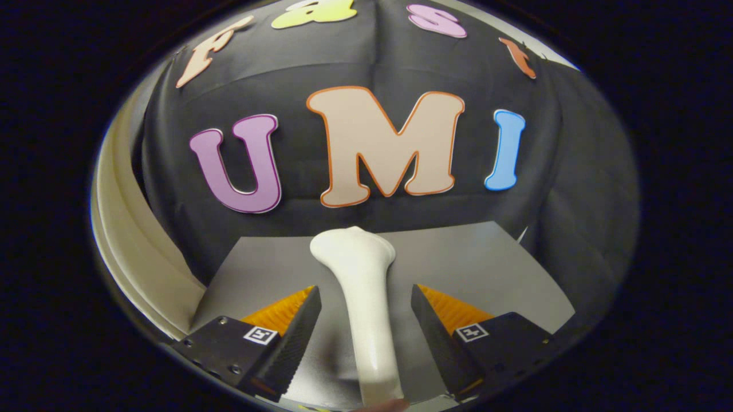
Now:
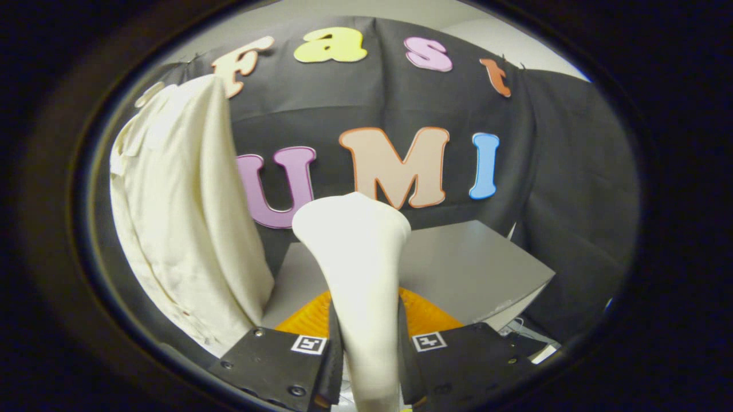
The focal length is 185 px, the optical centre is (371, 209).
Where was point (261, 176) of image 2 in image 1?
[222, 152]
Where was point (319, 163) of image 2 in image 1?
[284, 135]
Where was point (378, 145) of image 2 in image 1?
[363, 108]
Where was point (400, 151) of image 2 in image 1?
[394, 118]
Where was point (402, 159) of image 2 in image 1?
[397, 129]
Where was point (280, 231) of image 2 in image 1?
[248, 216]
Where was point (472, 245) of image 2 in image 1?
[482, 263]
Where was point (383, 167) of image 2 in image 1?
[370, 138]
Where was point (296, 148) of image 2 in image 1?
[255, 117]
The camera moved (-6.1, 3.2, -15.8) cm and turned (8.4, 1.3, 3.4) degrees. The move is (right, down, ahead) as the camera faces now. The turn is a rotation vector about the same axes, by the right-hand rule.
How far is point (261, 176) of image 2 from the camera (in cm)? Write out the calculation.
Same point in image 1: (222, 152)
Lens distortion: too large to triangulate
Depth by eye: about 52.3 cm
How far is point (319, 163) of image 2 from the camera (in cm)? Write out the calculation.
Same point in image 1: (284, 135)
Lens distortion: too large to triangulate
Depth by eye: about 53.8 cm
